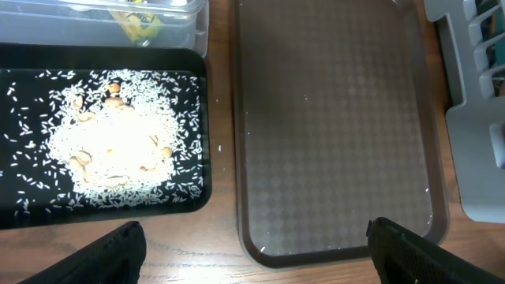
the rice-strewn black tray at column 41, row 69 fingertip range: 13 inches
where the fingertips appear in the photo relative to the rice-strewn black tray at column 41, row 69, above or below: below
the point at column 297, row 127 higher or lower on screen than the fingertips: higher
